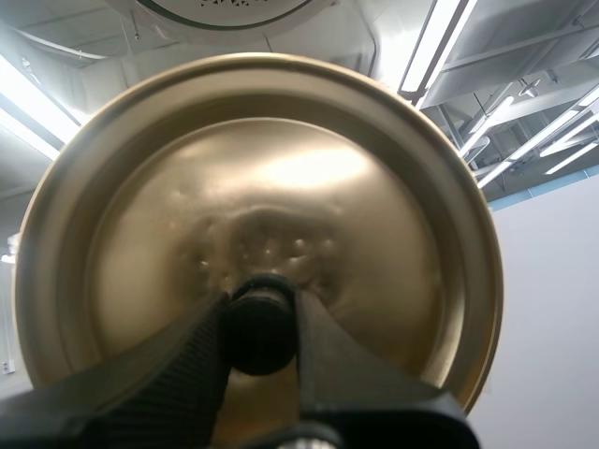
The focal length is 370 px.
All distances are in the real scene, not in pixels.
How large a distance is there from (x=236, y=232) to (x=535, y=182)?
6.468 meters

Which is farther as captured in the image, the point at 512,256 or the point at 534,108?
the point at 534,108

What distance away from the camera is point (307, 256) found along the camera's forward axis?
0.474 ft

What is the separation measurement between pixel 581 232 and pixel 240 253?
65.2 centimetres

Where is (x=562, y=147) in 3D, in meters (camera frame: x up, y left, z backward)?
(1.126, -3.786, -5.310)

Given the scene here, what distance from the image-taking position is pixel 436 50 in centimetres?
192.2

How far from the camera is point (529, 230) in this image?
587 millimetres

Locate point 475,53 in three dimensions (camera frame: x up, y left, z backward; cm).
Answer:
(114.1, -113.9, -241.9)

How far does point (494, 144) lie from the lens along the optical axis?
17.023 feet

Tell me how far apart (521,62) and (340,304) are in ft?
10.896

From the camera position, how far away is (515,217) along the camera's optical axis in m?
0.592

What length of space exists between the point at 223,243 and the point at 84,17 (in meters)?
2.647

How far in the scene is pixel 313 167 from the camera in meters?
0.144

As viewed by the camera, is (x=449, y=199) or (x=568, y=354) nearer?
(x=449, y=199)

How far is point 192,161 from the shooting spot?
5.60 inches

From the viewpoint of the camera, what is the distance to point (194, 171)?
5.59 inches

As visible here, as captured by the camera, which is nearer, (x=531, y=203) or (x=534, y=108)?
(x=531, y=203)

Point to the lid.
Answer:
[282,168]
